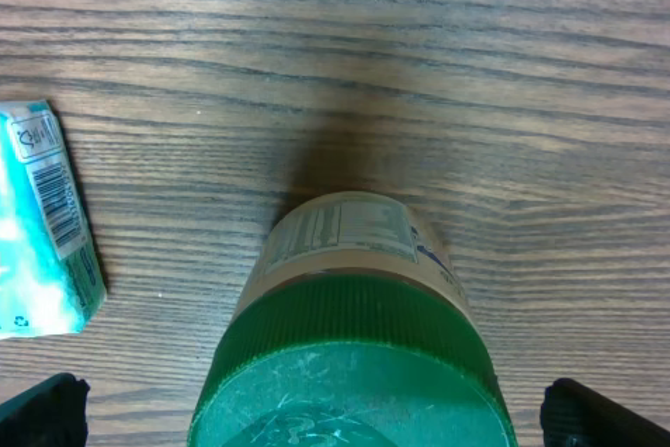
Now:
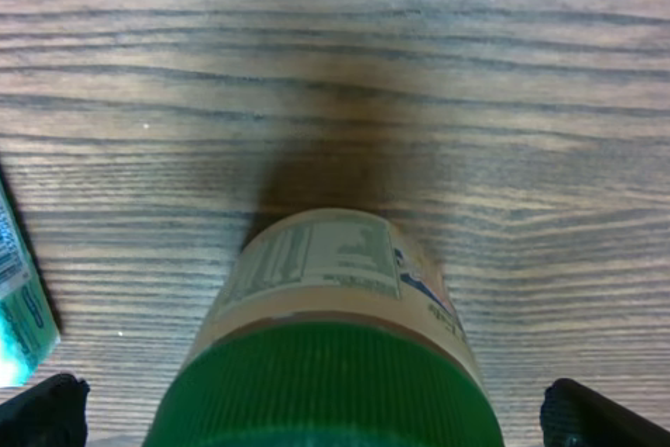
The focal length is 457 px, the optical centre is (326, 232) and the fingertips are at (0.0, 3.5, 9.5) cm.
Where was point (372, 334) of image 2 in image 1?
[398, 285]
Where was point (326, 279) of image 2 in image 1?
[358, 244]
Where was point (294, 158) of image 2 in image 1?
[324, 146]
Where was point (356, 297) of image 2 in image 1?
[383, 259]
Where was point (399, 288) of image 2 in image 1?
[416, 255]
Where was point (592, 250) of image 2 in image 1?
[578, 239]
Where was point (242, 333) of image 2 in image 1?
[293, 282]
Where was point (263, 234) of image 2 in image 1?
[295, 210]
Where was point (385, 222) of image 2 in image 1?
[402, 205]
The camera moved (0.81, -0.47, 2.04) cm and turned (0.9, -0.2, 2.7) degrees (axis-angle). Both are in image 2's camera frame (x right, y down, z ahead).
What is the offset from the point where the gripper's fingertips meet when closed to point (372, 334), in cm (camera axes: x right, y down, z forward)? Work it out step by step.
Same point in image 1: (398, 285)
Lens distortion: small
With the camera's turn undone = (398, 285) rotated by (-0.9, 0.2, -2.7) degrees = (402, 289)
Parallax in y = 289 - 334 = -45 px
Pixels from centre = 289 - 232 = 57 px
Depth = (focal length · move down - pixels from centre · move ahead) / parallax = (457 · (-0.47) - 57 · 2.04) / (-45) = (-214.79 - 116.28) / (-45) = -331.07 / (-45) = 7.4 cm
Right of the camera = (x - centre x) · depth / focal length = (372 - 326) · 7.4 / 457 = 0.7 cm
Down from the camera = (y - centre y) · depth / focal length = (334 - 232) · 7.4 / 457 = 1.7 cm
Offset = (right, down, depth) - fingertips = (0.7, 1.7, 7.4) - (0.0, 3.5, 9.5) = (0.7, -1.8, -2.1) cm
Between the fingers? no
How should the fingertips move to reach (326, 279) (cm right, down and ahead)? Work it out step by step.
Same point in image 1: (358, 244)
Lens distortion: small
With the camera's turn undone = (358, 244) rotated by (-0.9, 0.2, -2.7) degrees = (360, 250)
Parallax in x = 360 - 326 = 34 px
Pixels from centre = 360 - 326 = 34 px
Depth = (focal length · move right - pixels from centre · move ahead) / parallax = (457 · 0.81 - 34 · 2.04) / 34 = (370.17 - 69.36) / 34 = 300.81 / 34 = 8.8 cm
Right of the camera = (x - centre x) · depth / focal length = (326 - 326) · 8.8 / 457 = 0.0 cm
Down from the camera = (y - centre y) · depth / focal length = (279 - 232) · 8.8 / 457 = 0.9 cm
Offset = (right, down, depth) - fingertips = (0.0, 0.9, 8.8) - (0.0, 3.5, 9.5) = (0.0, -2.6, -0.7) cm
Between the fingers? no
